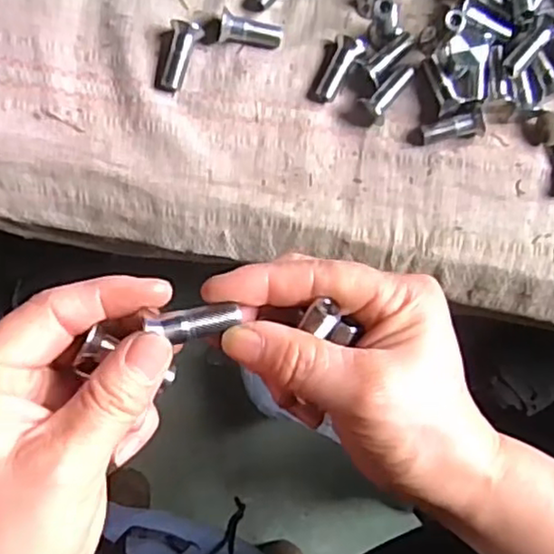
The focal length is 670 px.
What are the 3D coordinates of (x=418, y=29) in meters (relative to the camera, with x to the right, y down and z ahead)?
(0.083, -0.143, 0.395)

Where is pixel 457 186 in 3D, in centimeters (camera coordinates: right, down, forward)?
(10.6, -5.2, 39.0)

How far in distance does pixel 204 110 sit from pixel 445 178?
144 millimetres

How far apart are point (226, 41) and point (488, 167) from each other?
0.543 feet

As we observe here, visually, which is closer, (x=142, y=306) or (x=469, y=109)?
(x=142, y=306)

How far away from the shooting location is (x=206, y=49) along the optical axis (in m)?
0.388

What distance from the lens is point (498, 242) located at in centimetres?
39.0

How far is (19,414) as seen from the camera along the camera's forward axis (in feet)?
0.708

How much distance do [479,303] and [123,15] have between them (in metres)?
0.270

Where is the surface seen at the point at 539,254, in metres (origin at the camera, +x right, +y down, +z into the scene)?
(0.156, -0.013, 0.392)

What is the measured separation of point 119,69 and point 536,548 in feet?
1.048

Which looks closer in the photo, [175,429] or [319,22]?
[319,22]

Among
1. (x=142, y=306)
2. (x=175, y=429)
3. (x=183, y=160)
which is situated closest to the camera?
(x=142, y=306)

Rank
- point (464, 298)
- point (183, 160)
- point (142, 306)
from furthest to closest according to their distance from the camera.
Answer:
point (464, 298), point (183, 160), point (142, 306)

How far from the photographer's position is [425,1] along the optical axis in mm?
396

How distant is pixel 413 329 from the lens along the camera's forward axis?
0.764ft

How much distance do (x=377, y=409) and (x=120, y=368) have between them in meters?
0.087

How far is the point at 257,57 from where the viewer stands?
38.7cm

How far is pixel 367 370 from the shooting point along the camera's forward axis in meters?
0.226

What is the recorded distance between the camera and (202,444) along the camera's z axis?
680mm

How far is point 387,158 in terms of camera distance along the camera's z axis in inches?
15.35

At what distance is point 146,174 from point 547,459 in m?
0.254
